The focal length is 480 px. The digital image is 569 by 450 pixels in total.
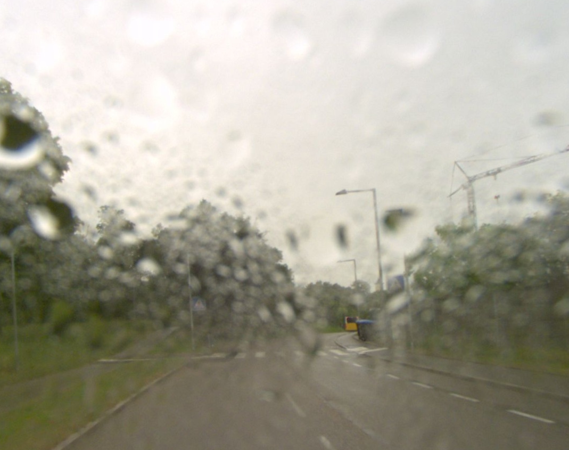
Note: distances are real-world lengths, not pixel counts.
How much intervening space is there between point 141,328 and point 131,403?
32.8 meters

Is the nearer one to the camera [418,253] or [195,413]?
[195,413]

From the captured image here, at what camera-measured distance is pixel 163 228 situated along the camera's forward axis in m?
41.3

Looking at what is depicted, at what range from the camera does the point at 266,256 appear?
4382cm

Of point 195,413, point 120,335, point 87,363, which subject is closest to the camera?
point 195,413

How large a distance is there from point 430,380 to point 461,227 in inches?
705

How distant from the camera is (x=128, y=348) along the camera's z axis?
101 feet

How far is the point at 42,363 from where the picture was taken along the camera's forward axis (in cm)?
1643

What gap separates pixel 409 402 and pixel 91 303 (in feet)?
137

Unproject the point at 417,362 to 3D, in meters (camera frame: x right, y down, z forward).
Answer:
(4.58, 4.85, 17.06)

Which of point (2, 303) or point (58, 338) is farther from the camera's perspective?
point (58, 338)

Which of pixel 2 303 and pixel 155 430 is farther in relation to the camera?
pixel 2 303

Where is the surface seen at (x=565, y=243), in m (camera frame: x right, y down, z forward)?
(9.58, 0.83, 18.38)

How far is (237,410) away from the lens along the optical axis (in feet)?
29.8

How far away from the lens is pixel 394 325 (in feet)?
78.0

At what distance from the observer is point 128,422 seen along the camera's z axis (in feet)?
25.8

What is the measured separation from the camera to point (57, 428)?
6574 millimetres

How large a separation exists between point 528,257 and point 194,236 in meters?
27.8

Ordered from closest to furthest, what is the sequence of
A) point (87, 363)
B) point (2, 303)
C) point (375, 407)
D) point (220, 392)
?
point (375, 407) → point (220, 392) → point (87, 363) → point (2, 303)

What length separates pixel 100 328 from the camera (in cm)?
3557

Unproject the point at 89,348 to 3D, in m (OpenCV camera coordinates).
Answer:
(-11.20, 6.83, 25.69)

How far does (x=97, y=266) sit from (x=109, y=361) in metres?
29.6

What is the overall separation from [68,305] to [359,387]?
38.8 meters
